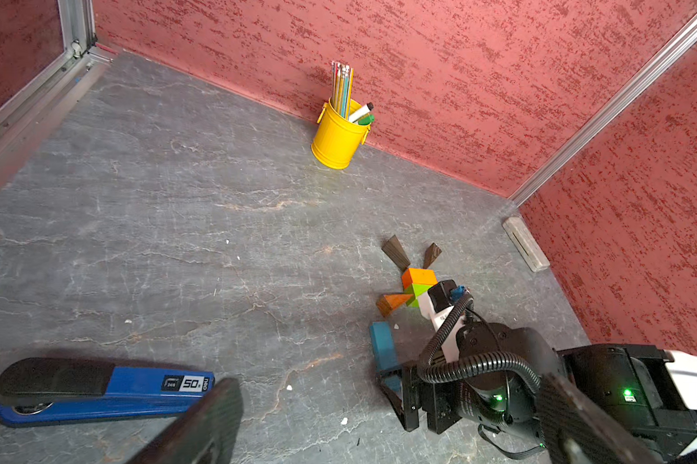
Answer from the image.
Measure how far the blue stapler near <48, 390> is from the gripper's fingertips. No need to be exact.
Around 31 cm, I'd say.
